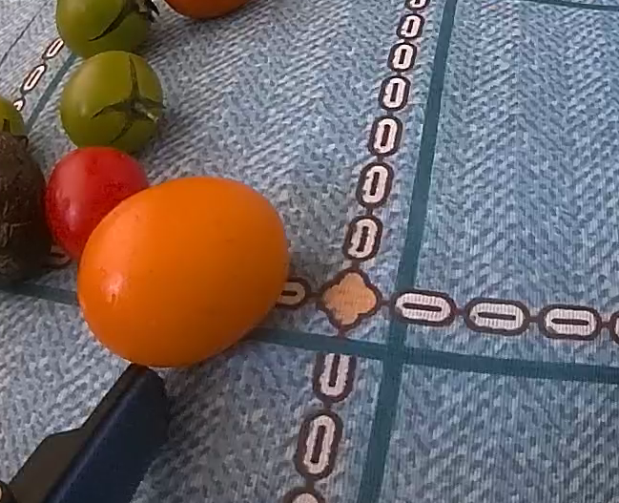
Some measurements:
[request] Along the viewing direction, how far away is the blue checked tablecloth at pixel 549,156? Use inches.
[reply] 5.4 in.
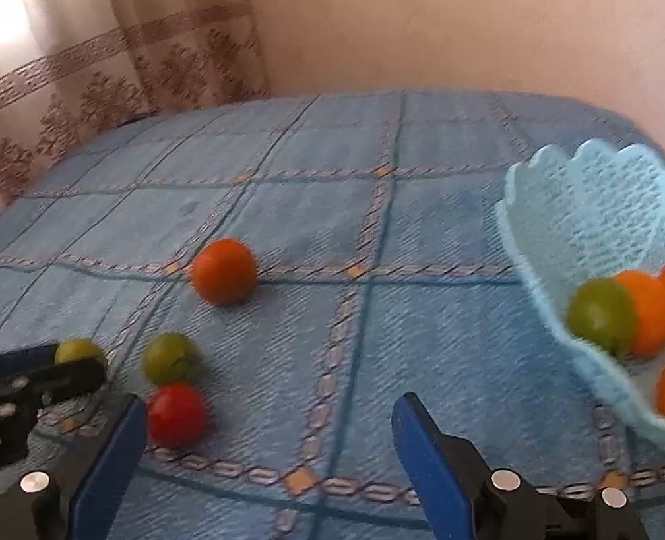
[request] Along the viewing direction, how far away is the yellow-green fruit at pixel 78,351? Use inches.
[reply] 6.7 in.
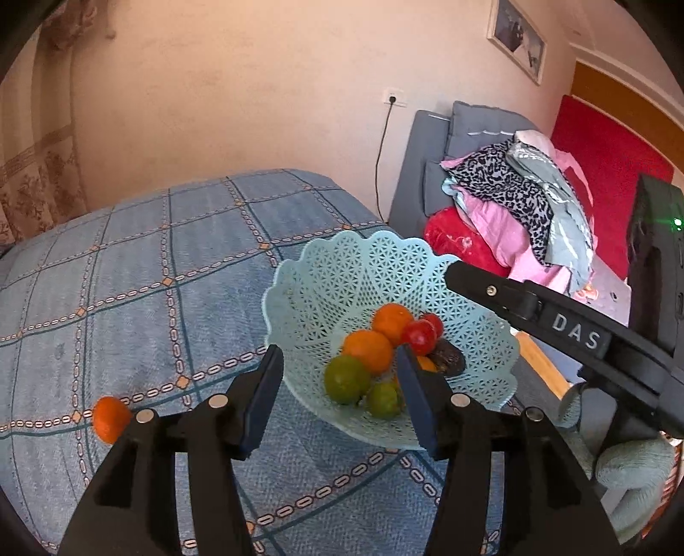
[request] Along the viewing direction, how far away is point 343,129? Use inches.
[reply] 45.2 in.
